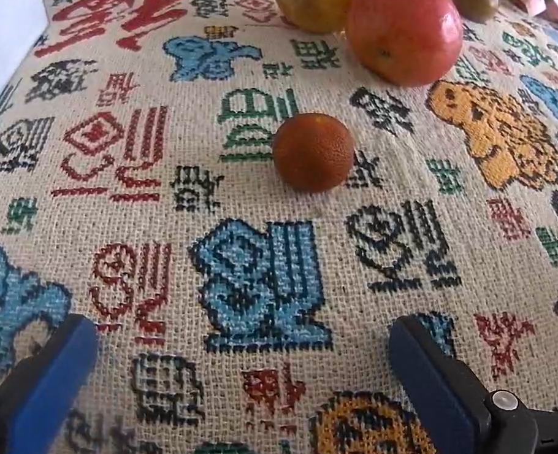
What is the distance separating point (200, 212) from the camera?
0.141 meters

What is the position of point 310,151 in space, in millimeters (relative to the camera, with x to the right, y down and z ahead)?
(12, -27, 133)

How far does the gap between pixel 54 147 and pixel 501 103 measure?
10.36 inches

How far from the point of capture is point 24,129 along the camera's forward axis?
6.39 inches

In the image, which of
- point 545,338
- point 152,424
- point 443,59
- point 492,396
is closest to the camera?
point 492,396

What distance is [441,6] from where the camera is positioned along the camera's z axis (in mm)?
162

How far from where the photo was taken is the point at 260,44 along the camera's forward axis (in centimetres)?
21.9

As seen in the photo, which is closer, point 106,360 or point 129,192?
point 106,360

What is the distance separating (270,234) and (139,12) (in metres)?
0.227

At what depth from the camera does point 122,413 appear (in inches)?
3.78

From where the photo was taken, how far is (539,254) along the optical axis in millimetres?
141

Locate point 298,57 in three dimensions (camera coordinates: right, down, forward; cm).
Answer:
(1.3, -10.2, 21.3)

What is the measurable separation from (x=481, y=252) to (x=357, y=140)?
0.076 m

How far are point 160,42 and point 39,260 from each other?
16.5 cm

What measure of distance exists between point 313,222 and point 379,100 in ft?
0.301

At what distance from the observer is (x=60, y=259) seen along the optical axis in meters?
0.123

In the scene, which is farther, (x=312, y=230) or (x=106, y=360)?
(x=312, y=230)

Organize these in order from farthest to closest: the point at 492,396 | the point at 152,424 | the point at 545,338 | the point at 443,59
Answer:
1. the point at 443,59
2. the point at 545,338
3. the point at 152,424
4. the point at 492,396

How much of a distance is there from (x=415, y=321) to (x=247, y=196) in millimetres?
78

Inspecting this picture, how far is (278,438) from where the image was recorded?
97 mm

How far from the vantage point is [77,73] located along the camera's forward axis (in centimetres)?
19.3

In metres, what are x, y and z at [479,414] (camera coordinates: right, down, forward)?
(0.045, 0.041, 0.067)
